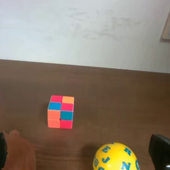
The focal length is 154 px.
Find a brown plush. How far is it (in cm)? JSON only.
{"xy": [15, 148], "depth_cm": 27.4}
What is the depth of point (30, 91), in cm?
43.3
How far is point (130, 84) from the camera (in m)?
0.534
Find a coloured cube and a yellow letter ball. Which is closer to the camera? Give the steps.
Coloured cube: pixel (61, 112), depth ~ 30.4 cm
Yellow letter ball: pixel (116, 157), depth ~ 20.6 cm
Comparison: 20.6 < 30.4
Closer to the camera: yellow letter ball
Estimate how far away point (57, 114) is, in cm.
30.7
